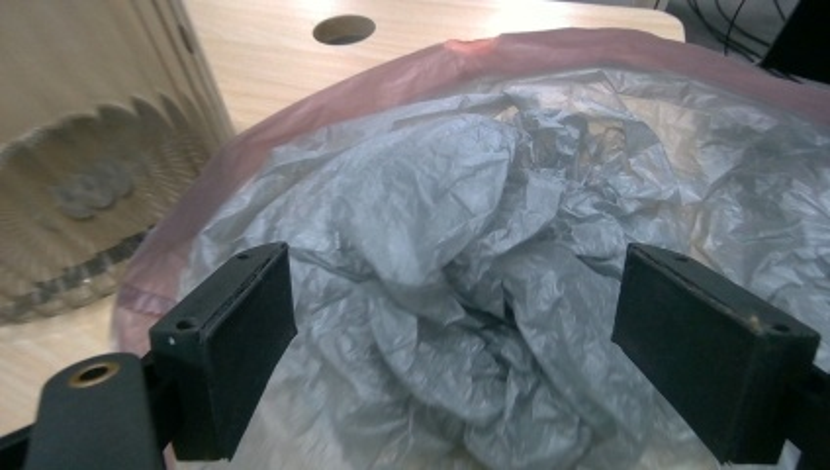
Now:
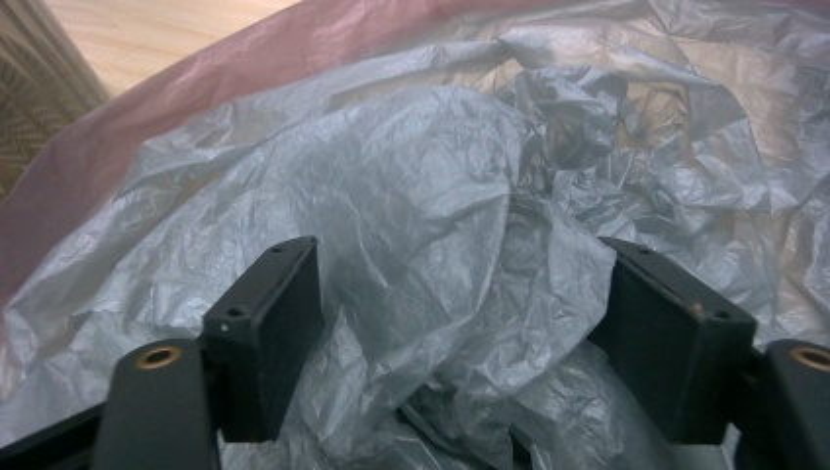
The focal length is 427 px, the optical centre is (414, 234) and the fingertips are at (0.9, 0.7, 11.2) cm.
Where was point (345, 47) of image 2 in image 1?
[401, 96]
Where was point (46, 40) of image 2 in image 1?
[203, 93]
